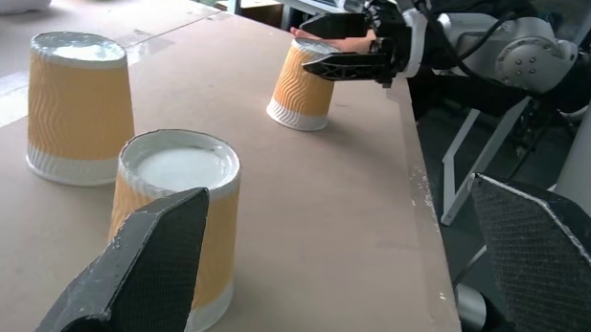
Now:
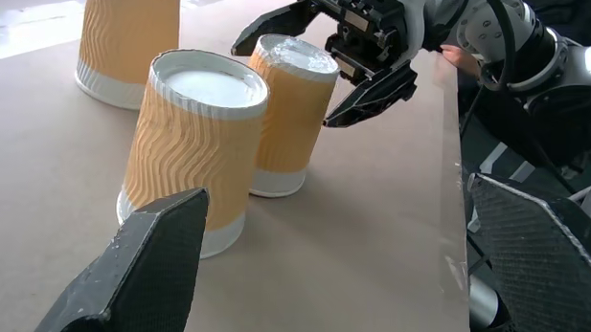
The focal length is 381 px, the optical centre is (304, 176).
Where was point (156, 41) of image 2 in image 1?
[110, 114]
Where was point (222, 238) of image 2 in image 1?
[213, 312]
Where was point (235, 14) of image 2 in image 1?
[182, 60]
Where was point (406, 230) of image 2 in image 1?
[390, 259]
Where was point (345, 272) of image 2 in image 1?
[340, 319]
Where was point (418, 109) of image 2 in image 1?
[377, 128]
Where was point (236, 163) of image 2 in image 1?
[216, 239]
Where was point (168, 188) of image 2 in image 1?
hidden
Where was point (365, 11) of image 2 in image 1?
moved
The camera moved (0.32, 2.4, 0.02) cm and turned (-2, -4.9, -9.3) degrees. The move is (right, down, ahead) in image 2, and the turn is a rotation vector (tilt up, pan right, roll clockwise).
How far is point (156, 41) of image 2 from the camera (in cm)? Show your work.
Match in image 1: (110, 114)
Lens distortion: small
Corrected for the turn = (110, 114) rotated by (2, 4.9, 9.3) degrees = (161, 76)
Disparity in y = 76 − 41 = 35 px
Pixels from centre = 76 − 176 = -100 px
Depth = (focal length × move down − pixels from centre × move ahead) / disparity = (381 × 2.4 − (-100) × 0.02) / 35 = (914.4 − (-2)) / 35 = 916.4 / 35 = 26.2 cm
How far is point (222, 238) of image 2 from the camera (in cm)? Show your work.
Match in image 1: (213, 312)
Lens distortion: small
Corrected for the turn = (213, 312) rotated by (2, 4.9, 9.3) degrees = (229, 282)
Disparity in y = 282 − 238 = 44 px
Pixels from centre = 282 − 176 = 106 px
Depth = (focal length × move down − pixels from centre × move ahead) / disparity = (381 × 2.4 − 106 × 0.02) / 44 = (914.4 − 2.12) / 44 = 912.28 / 44 = 20.7 cm
